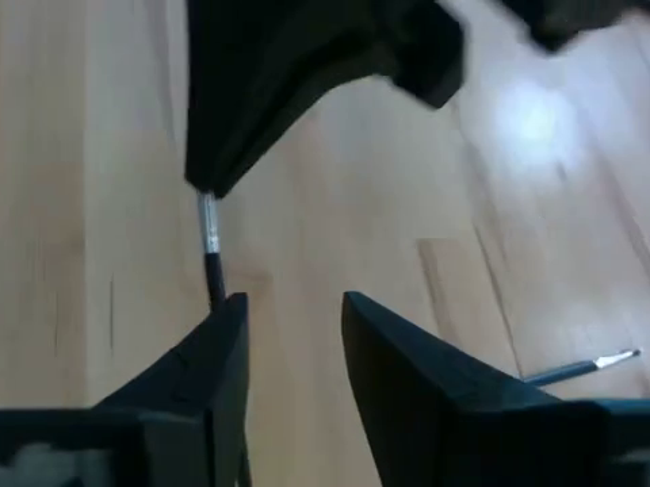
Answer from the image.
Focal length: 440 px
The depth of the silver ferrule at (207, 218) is 22.3 centimetres.
